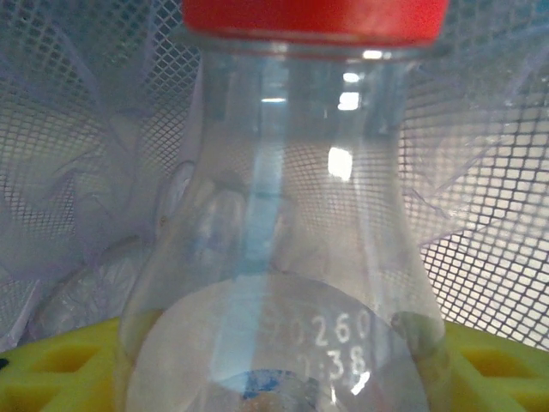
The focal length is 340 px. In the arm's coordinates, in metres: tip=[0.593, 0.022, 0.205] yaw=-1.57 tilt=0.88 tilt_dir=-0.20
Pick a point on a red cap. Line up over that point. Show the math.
Red cap: at (338, 26)
Spot straight below the gripper: (278, 328)
Error right in the image ≈ -0.004 m
Error up in the image ≈ 0.045 m
Image right, in the arm's axes = (cos(yaw), sin(yaw)) = (cos(-1.57), sin(-1.57)) = (0.001, -1.000)
Image up, in the arm's axes = (-sin(yaw), cos(yaw)) = (1.000, 0.001)
Move = error right · image right + error up · image up = -0.004 · (0.001, -1.000) + 0.045 · (1.000, 0.001) = (0.045, 0.004) m
Target = tip + move = (0.593, 0.022) + (0.045, 0.004) = (0.638, 0.026) m
Length of the move = √(0.045² + 0.004²) = 0.045 m
Lined up to begin with (within 0.02 m)? 0.045 ≥ 0.02, so no
